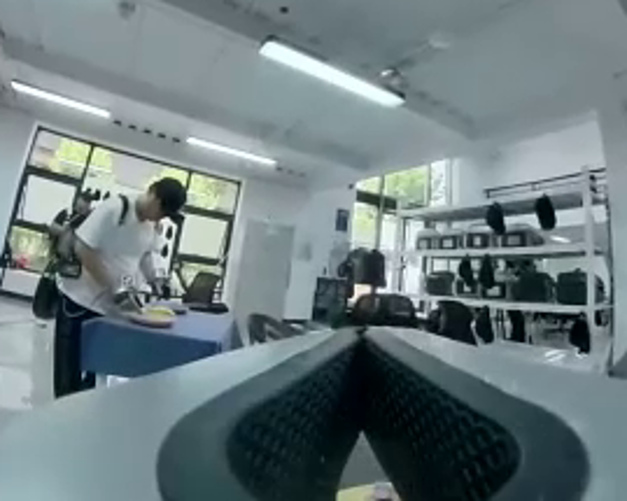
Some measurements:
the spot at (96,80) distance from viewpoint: 3.39m
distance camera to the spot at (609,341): 2.27m
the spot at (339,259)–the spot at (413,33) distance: 5.00m
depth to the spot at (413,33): 2.14m
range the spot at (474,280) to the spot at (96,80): 4.44m
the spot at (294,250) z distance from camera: 6.41m
